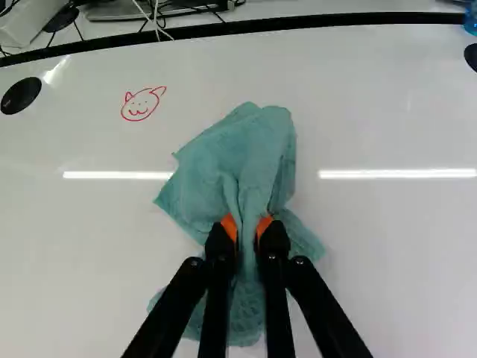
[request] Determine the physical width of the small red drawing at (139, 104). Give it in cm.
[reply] 6.3
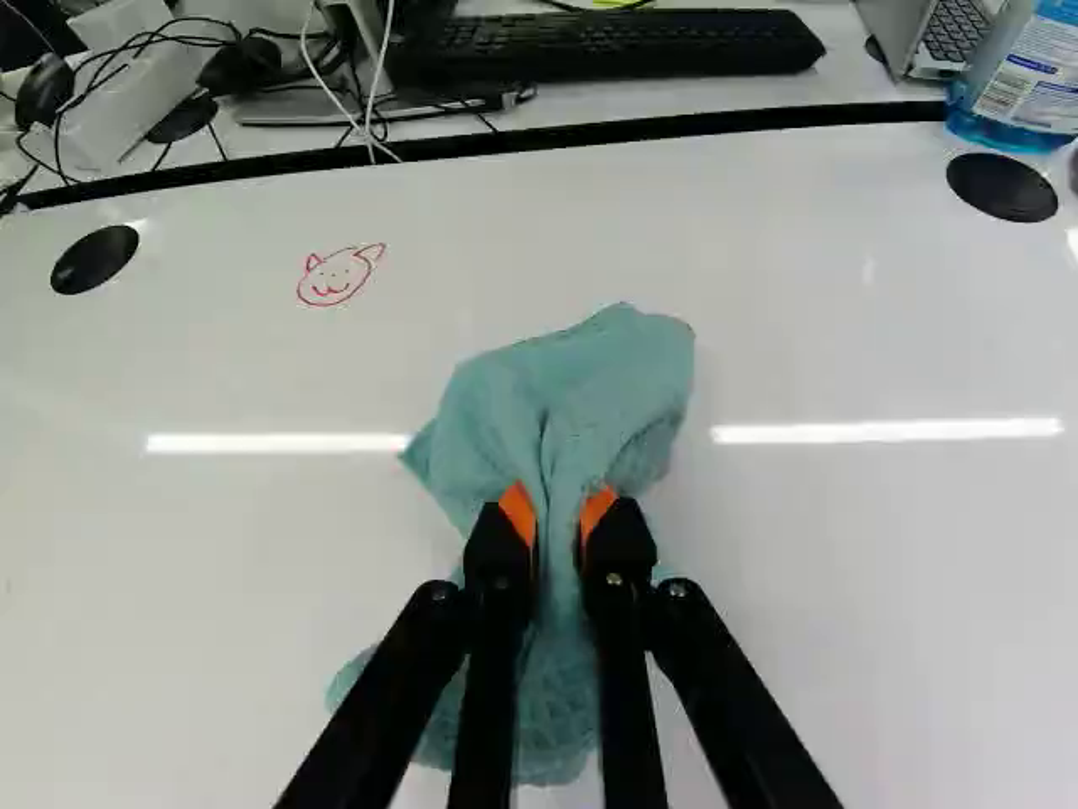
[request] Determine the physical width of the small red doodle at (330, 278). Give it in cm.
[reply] 6.5
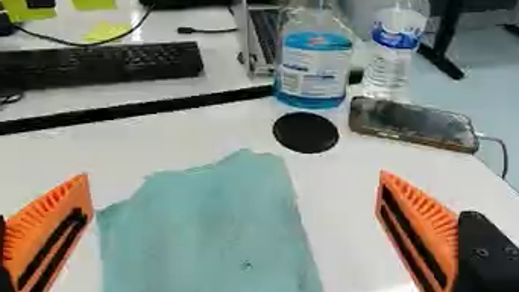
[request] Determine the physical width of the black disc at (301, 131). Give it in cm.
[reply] 8.7
